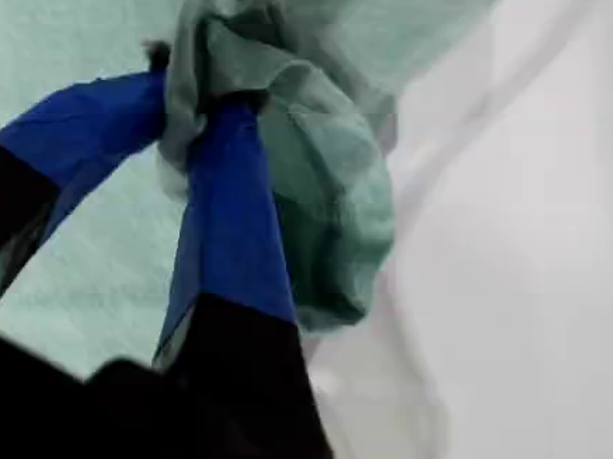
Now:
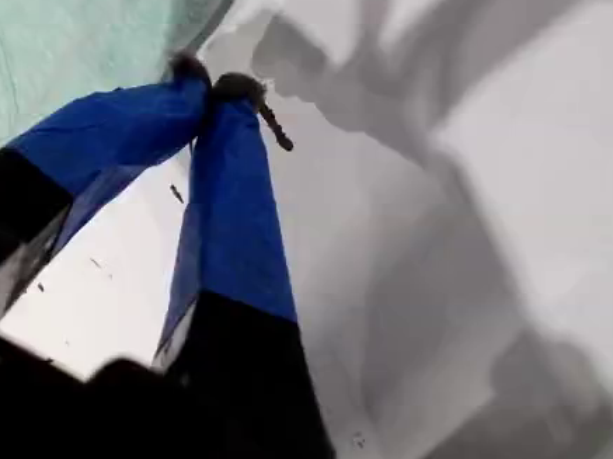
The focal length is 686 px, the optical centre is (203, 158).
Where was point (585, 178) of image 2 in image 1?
out of view
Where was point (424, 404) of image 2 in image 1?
out of view
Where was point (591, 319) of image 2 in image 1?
out of view
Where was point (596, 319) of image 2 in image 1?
out of view
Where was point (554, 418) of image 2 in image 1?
out of view
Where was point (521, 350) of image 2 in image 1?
out of view
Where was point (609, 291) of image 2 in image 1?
out of view
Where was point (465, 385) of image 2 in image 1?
out of view
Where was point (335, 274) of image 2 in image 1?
out of view
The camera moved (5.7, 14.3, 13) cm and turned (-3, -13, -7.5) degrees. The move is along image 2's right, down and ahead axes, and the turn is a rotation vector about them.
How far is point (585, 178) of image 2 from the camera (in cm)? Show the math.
Same point in image 1: out of view, so can't triangulate
Depth: about 13.3 cm
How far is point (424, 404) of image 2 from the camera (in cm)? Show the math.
Same point in image 1: out of view, so can't triangulate
Depth: about 16.2 cm
